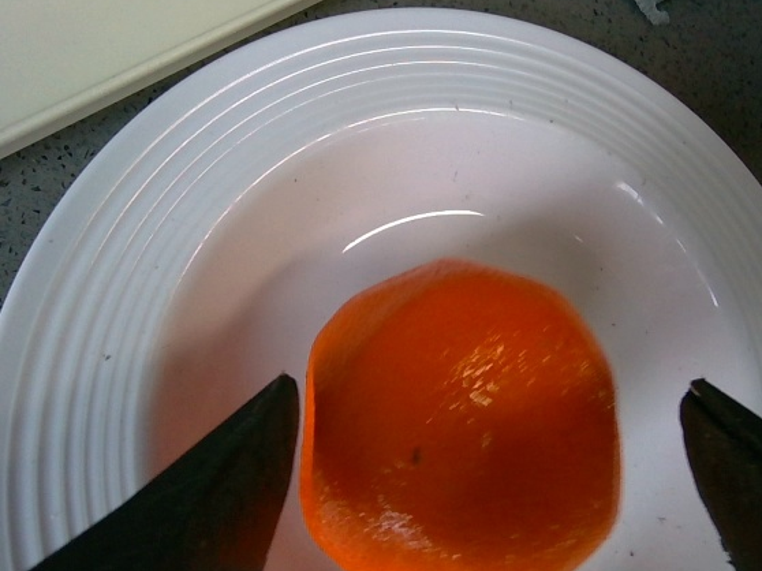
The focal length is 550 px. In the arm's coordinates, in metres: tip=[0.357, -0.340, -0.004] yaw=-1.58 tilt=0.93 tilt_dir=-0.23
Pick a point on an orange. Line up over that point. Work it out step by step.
Orange: at (459, 455)
Spot straight below the gripper: (483, 394)
Error right in the picture ≈ -0.005 m
Error up in the picture ≈ -0.011 m
Picture right, in the arm's axes = (cos(yaw), sin(yaw)) = (cos(-1.58), sin(-1.58)) = (-0.009, -1.000)
Picture up, in the arm's axes = (-sin(yaw), cos(yaw)) = (1.000, -0.009)
Move = error right · picture right + error up · picture up = -0.005 · (-0.009, -1.000) + (-0.011) · (1.000, -0.009) = (-0.011, 0.005) m
Target = tip + move = (0.357, -0.340) + (-0.011, 0.005) = (0.346, -0.335) m
Distance to move = √((-0.011)² + 0.005²) = 0.012 m
Lined up already (within 0.02 m)? 0.012 < 0.02, so yes
